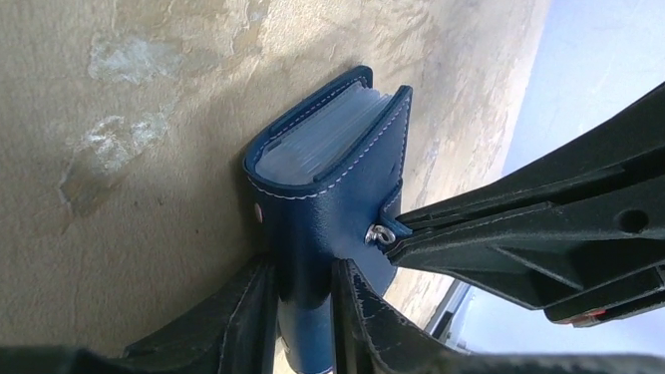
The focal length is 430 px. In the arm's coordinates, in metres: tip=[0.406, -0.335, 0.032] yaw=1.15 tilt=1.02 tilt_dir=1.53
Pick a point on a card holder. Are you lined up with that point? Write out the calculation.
Card holder: at (317, 214)
Going straight down, the gripper lands at: (267, 245)
Offset right in the picture ~ -0.012 m (measured in the arm's xy plane; from this camera angle, the point appears right of the landing spot)
Offset up in the picture ~ 0.031 m
Picture right, in the arm's axes = (cos(yaw), sin(yaw)) = (cos(1.15), sin(1.15)) = (0.408, 0.913)
Picture up, in the arm's axes = (-sin(yaw), cos(yaw)) = (-0.913, 0.408)
Move = offset right * picture right + offset up * picture up = -0.012 * (0.408, 0.913) + 0.031 * (-0.913, 0.408) = (-0.033, 0.002) m
Target = tip + move = (0.406, -0.335) + (-0.033, 0.002) = (0.373, -0.333) m
Length of the move = sqrt((-0.033)**2 + 0.002**2) = 0.033 m
Lined up (within 0.02 m)? 0.033 >= 0.02, so no
